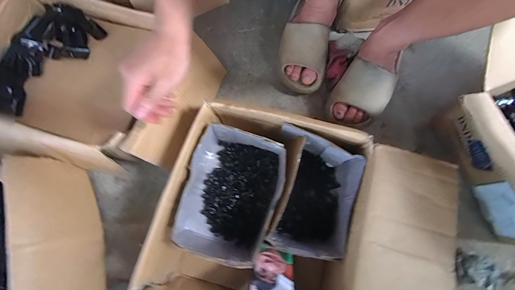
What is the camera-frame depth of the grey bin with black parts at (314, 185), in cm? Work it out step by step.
Edge pixels: (322, 137), (295, 255)
Actual size across the line of sight ~ 22.0 cm
Size in pixels = sqrt((322 - 295)**2 + (255 - 137)**2) = 121 px
Focal length ~ 230 px
Depth = focal length * actual size / size in pixels = 230 * 22.0 / 121 = 41.8 cm
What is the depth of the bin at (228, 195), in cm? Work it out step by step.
Edge pixels: (249, 132), (208, 257)
Actual size across the line of sight ~ 24.8 cm
Size in pixels = sqrt((249 - 208)**2 + (257 - 132)**2) = 132 px
Depth = focal length * actual size / size in pixels = 230 * 24.8 / 132 = 43.2 cm
